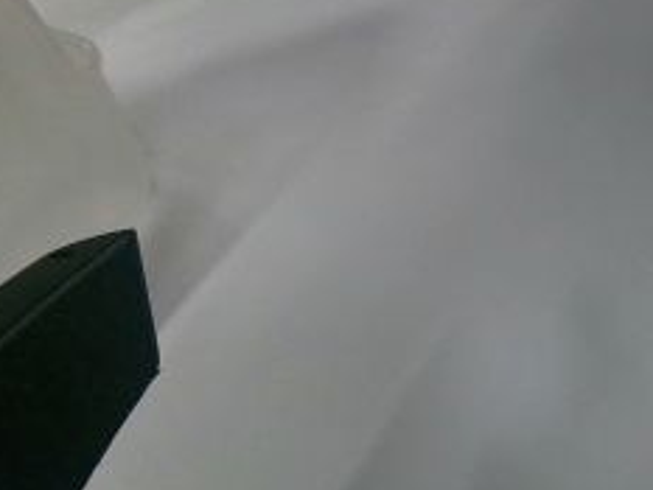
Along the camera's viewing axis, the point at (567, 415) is 136 millimetres out.
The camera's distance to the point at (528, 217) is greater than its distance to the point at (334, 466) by 32 millimetres.
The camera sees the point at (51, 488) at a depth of 73 millimetres.
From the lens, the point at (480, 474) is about 133 millimetres away.
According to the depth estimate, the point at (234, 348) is 173 millimetres from the camera.
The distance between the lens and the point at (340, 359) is 161 millimetres.
